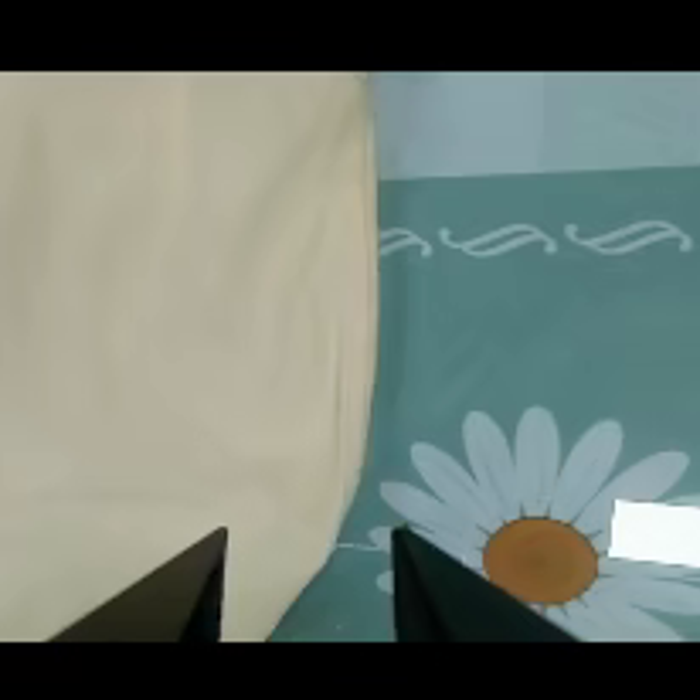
the depth at the point at (633, 266), in centimetres?

22.5 centimetres.

Give the depth of the point at (402, 562) relative to the camera. [centimetres]

17.9 centimetres.

In this image, which is closer: the point at (49, 552) or the point at (151, 215)?

The point at (151, 215).

what depth is the point at (592, 470) at
[centimetres]

25.3 centimetres.

Give the depth of the point at (541, 487) relative to the camera. [centimetres]

26.0 centimetres.

For this image, determine the depth of the point at (426, 161). [centimetres]

22.8 centimetres.

